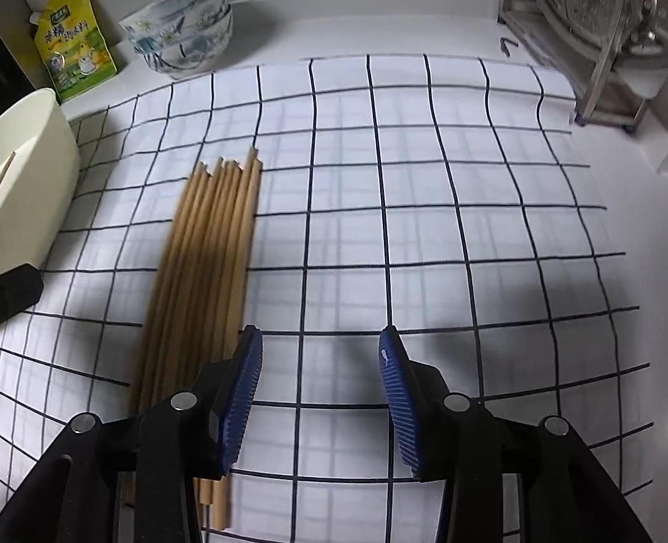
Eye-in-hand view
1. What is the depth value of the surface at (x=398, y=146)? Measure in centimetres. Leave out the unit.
23.5
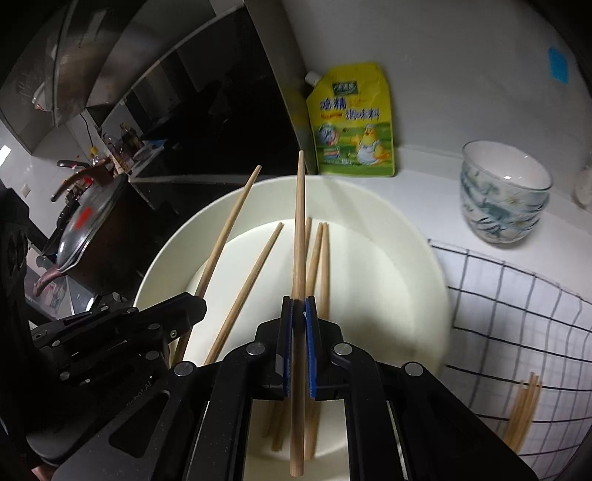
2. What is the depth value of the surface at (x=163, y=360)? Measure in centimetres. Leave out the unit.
8.2
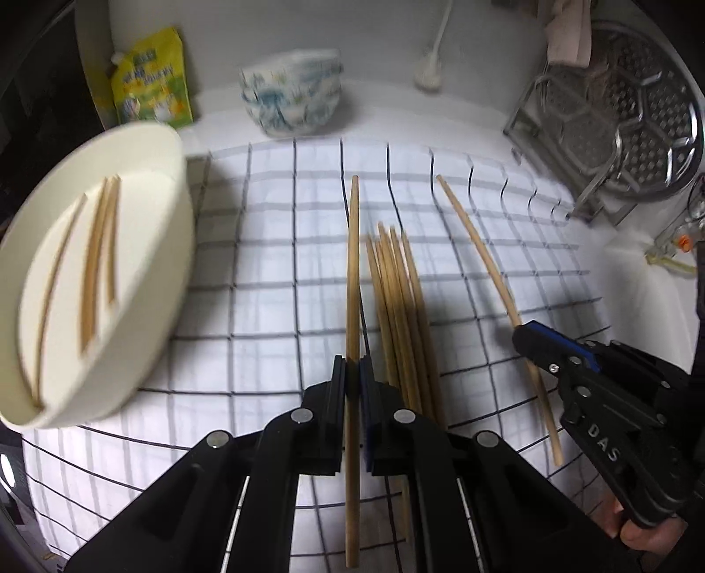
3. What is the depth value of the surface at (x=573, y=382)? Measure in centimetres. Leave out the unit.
9.1
